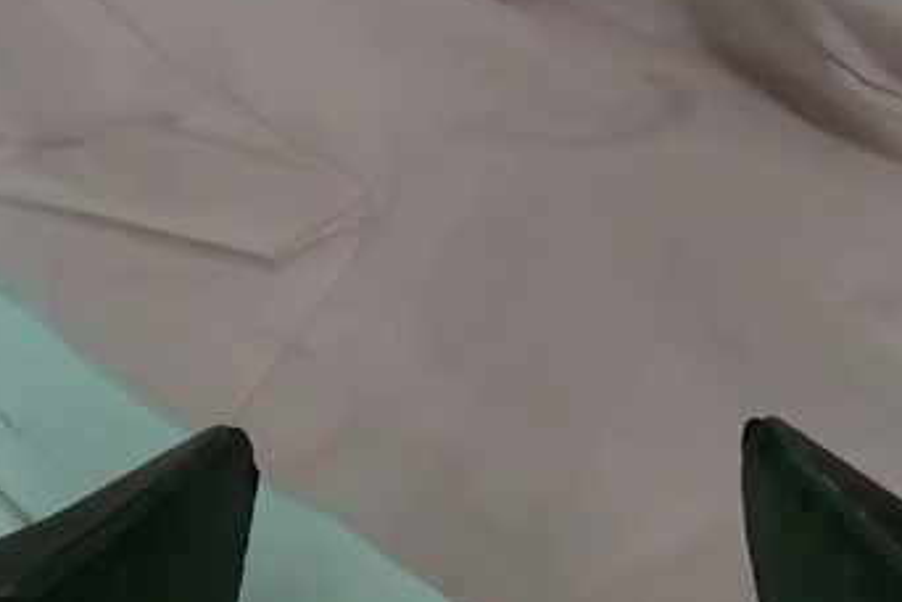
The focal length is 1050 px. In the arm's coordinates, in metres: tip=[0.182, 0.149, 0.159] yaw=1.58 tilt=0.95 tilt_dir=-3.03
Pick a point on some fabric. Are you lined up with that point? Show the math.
Fabric: at (502, 83)
Spot straight below the gripper: (586, 415)
Error right in the image ≈ -0.017 m
Error up in the image ≈ 0.084 m
Image right, in the arm's axes = (cos(yaw), sin(yaw)) = (cos(1.58), sin(1.58)) = (-0.009, 1.000)
Image up, in the arm's axes = (-sin(yaw), cos(yaw)) = (-1.000, -0.009)
Move = error right * image right + error up * image up = -0.017 * (-0.009, 1.000) + 0.084 * (-1.000, -0.009) = (-0.084, -0.018) m
New position = tip + move = (0.182, 0.149) + (-0.084, -0.018) = (0.098, 0.131) m
Distance to move = sqrt((-0.084)^2 + (-0.018)^2) = 0.086 m
Lined up (within 0.02 m)? 0.086 >= 0.02, so no
